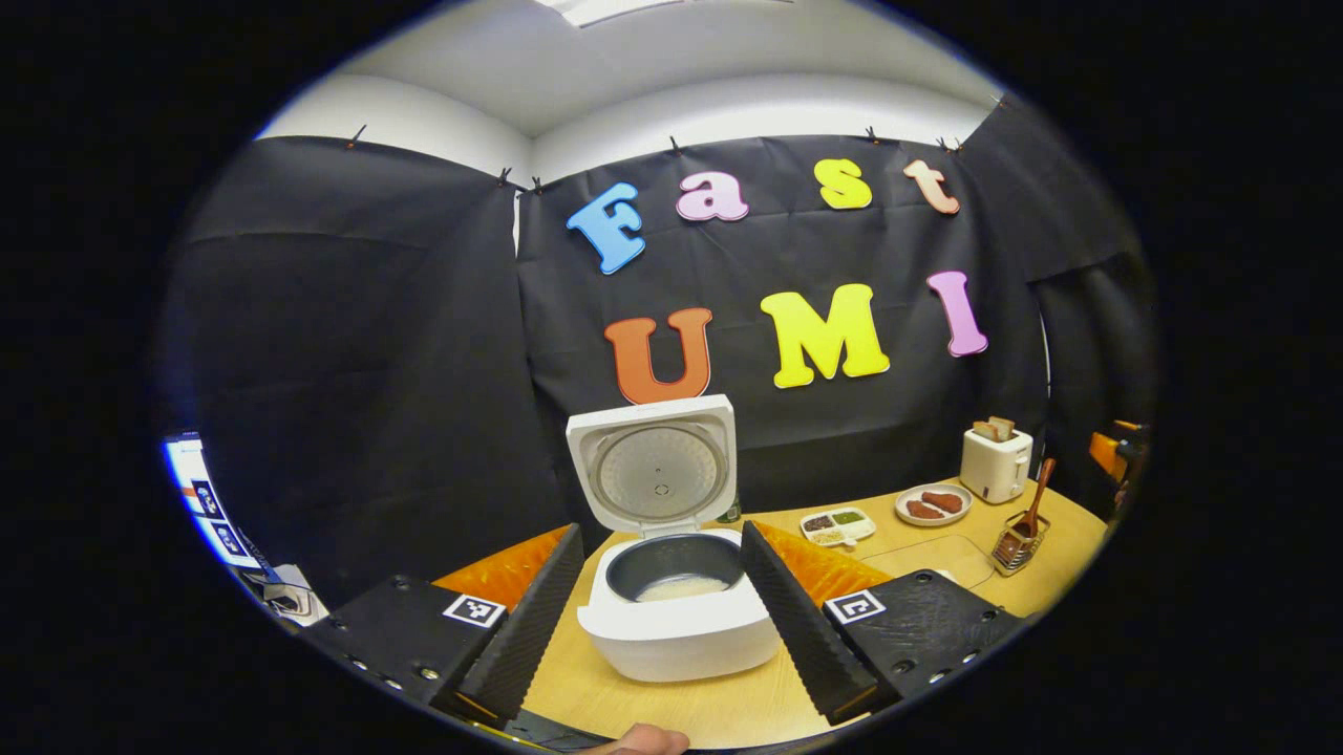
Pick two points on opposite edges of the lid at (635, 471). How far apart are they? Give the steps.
Real size ≈ 22.3 cm
Edge pixels: (579, 479), (734, 458)
Size in the image = √((734 - 579)² + (479 - 458)²) = 156 px
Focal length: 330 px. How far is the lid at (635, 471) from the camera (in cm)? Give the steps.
Distance = focal length × real size / size in the image = 330 × 22.3 / 156 = 47.2 cm
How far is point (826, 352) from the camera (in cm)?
80.6
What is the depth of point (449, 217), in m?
0.702
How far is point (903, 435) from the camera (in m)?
0.754
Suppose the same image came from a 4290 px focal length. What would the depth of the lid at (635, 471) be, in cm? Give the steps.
Distance = focal length × real size / size in the image = 4290 × 22.3 / 156 = 613.2 cm
